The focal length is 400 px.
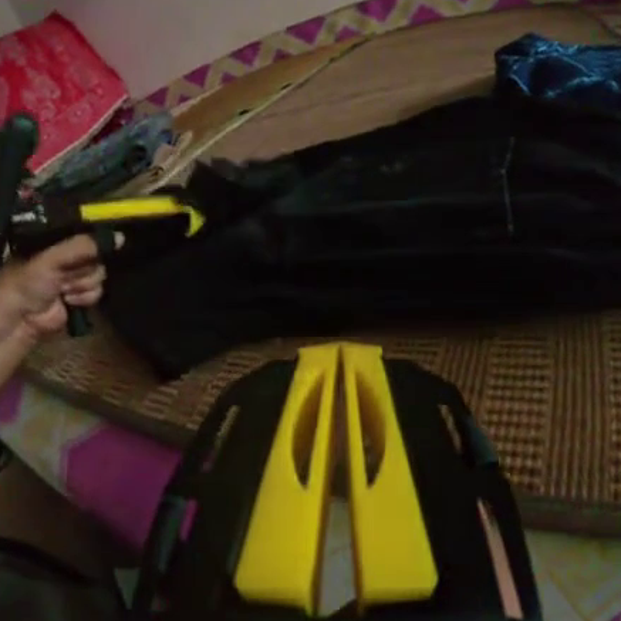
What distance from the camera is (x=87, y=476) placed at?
1.072 feet

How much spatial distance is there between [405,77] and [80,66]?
2.965 meters

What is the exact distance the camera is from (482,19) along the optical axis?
4.445 feet

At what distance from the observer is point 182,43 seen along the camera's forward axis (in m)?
2.362

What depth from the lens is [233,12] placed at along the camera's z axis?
208.8cm

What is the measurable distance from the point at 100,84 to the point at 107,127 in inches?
14.01

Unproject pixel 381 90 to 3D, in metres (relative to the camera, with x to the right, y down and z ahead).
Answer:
(0.162, -0.529, 0.875)

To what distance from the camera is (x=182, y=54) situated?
2.431 m

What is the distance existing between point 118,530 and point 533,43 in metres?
0.853

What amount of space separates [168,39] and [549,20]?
239.5 centimetres

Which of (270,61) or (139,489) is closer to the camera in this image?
(139,489)

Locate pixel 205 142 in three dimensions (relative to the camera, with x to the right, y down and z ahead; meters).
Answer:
(-0.311, -0.493, 1.109)

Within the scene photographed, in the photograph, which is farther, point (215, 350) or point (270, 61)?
point (270, 61)

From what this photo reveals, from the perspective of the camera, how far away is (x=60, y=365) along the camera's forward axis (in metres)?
0.476

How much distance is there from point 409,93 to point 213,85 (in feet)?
7.452

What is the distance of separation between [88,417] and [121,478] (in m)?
0.112

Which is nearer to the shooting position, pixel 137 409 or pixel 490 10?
pixel 137 409

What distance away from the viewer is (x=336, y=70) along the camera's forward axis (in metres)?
1.302

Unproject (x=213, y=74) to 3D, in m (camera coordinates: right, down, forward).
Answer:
(-0.678, -1.625, 2.479)

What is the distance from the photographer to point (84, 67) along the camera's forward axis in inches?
101.77

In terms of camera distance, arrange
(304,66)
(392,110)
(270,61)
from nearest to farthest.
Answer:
(392,110), (304,66), (270,61)

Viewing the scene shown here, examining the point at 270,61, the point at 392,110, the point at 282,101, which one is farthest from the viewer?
the point at 270,61

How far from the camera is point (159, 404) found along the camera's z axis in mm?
338
